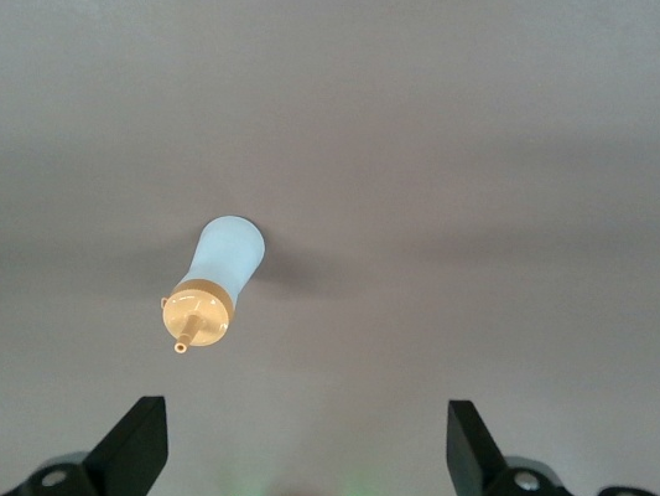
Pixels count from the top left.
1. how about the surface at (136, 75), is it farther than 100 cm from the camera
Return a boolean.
False
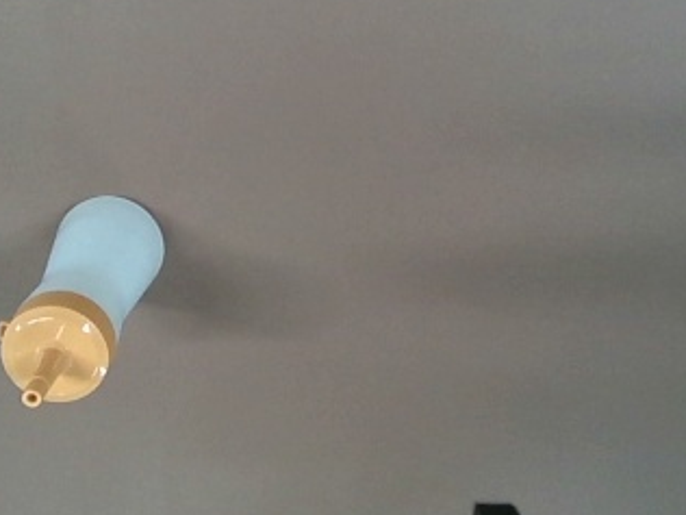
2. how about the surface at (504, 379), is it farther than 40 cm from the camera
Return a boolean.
True
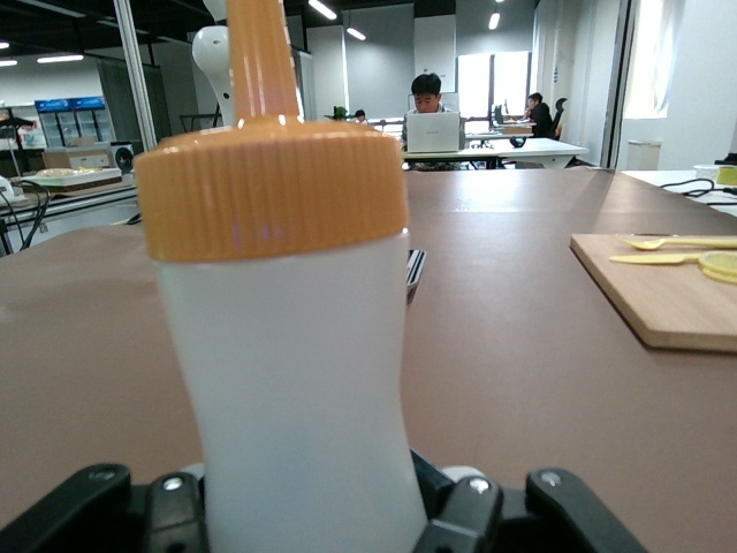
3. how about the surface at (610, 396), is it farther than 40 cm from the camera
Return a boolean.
False
